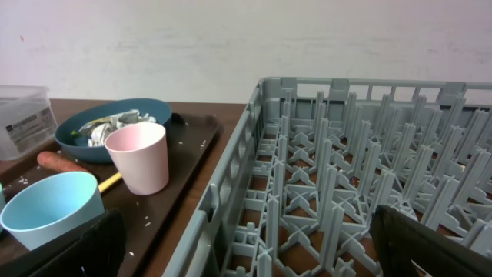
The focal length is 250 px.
> Is it true that the small light blue cup at (58, 203) is anywhere but the left half of the image?
No.
> Sliding a ruler held flat across the picture from its top edge downward, which of the carrot at (51, 161) or the small light blue cup at (58, 203) does the ruler reach first?
The carrot.
> Moving the carrot at (51, 161) the least distance sideways to touch a side border, which border, left or right, would it touch?
Left.
> After a vertical cut through the gripper's center, which piece, right or left, should I keep to hold on to the carrot at (51, 161)?
Left.
